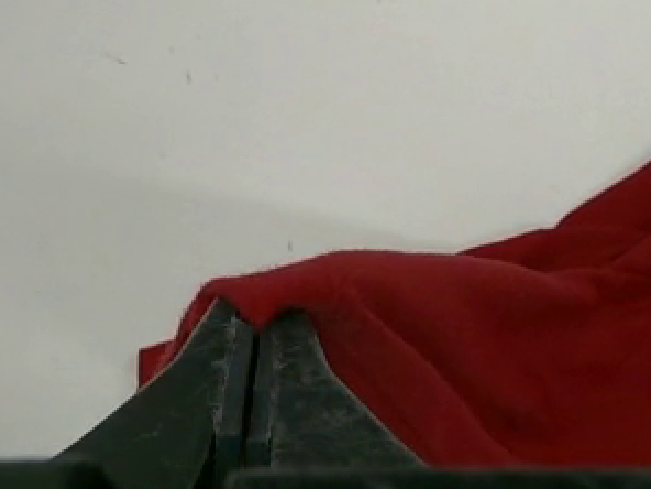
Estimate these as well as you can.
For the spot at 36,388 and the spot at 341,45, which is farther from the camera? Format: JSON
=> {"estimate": "spot at 341,45"}
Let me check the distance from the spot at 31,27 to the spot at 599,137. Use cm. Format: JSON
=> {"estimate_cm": 39.7}
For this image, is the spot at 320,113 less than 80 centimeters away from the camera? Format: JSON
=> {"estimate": true}
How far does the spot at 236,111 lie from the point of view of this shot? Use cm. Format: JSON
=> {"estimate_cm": 56.9}
